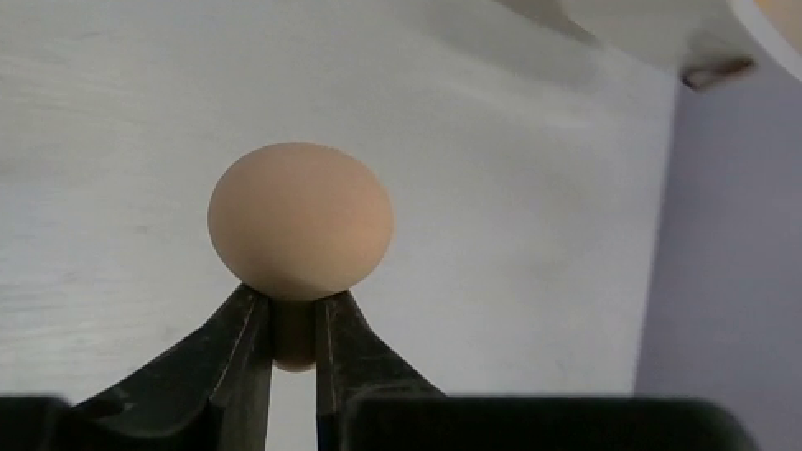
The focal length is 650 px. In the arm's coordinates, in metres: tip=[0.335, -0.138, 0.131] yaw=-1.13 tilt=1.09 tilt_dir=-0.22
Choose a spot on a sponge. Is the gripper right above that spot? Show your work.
Sponge: pixel (300, 221)
Where the gripper would land: (58, 243)
Error right in the image ≈ -0.017 m (measured in the arm's xy plane; from this camera angle, the point appears right of the landing spot)
Error up in the image ≈ 0.019 m
Image right, in the arm's axes = (cos(yaw), sin(yaw)) = (cos(-1.13), sin(-1.13)) = (0.427, -0.904)
Image up, in the arm's axes = (-sin(yaw), cos(yaw)) = (0.904, 0.427)
Move = error right · image right + error up · image up = -0.017 · (0.427, -0.904) + 0.019 · (0.904, 0.427) = (0.010, 0.023) m
New position = tip + move = (0.335, -0.138) + (0.010, 0.023) = (0.345, -0.115) m
Length of the move = √(0.010² + 0.023²) = 0.025 m
Lined up (within 0.02 m)? 0.025 ≥ 0.02, so no
